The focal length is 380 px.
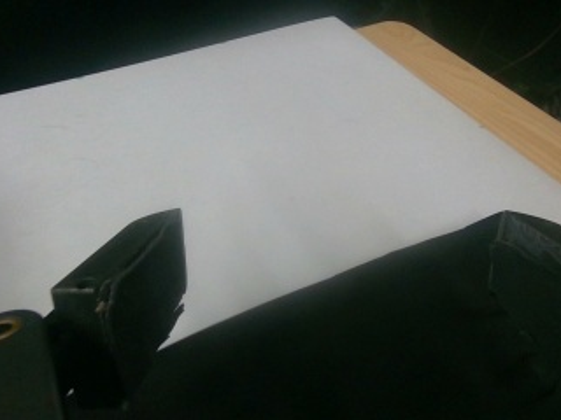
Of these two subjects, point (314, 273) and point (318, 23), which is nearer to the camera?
point (314, 273)

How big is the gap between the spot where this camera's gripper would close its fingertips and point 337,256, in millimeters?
100

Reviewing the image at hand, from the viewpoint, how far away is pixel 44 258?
0.675ft

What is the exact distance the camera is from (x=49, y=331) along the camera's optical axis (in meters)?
0.064

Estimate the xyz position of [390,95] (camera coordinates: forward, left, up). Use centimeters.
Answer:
(30.4, -8.9, 9.3)

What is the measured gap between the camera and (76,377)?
2.65 inches

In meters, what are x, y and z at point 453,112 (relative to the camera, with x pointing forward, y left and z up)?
(0.293, -0.136, 0.077)

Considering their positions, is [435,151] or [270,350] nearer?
[270,350]

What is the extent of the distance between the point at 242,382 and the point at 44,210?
0.153 meters

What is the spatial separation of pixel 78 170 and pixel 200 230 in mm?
94

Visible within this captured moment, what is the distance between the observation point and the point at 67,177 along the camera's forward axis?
0.242 m

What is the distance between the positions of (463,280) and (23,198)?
251 mm

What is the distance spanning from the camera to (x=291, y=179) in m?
0.244

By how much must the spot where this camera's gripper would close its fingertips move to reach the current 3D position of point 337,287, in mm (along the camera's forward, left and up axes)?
(79, -14, -33)

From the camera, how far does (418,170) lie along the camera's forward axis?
0.252 metres

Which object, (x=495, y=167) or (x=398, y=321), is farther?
(x=495, y=167)

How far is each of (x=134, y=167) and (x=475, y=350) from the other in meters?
0.219

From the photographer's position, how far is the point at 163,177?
24.3 centimetres

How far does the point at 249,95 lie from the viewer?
0.299 metres

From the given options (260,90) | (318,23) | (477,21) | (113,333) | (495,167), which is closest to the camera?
(113,333)

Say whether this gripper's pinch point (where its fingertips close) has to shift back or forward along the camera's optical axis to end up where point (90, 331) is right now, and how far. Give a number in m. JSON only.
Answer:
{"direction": "back", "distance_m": 0.047}

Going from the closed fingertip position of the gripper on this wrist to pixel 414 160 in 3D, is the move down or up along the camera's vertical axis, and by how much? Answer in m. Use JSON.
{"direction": "up", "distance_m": 0.041}

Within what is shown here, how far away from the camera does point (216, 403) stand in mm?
159

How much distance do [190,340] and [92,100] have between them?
208 mm

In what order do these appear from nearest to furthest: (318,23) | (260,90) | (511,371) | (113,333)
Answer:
(113,333) < (511,371) < (260,90) < (318,23)

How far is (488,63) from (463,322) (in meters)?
1.252

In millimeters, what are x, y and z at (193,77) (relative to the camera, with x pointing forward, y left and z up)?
(313, 70, 108)
